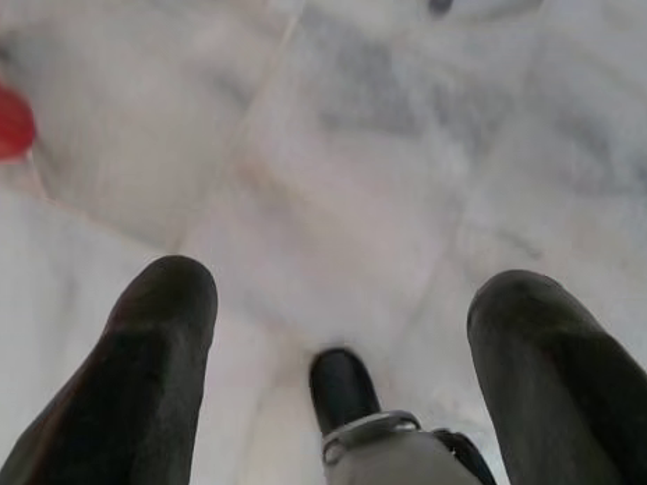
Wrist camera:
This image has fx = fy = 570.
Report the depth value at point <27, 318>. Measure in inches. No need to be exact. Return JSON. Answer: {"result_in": 25}
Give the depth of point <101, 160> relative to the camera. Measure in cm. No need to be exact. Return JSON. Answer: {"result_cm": 66}
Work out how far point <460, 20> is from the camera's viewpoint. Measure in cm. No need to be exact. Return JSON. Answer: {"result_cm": 68}
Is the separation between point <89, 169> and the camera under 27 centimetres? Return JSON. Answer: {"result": false}
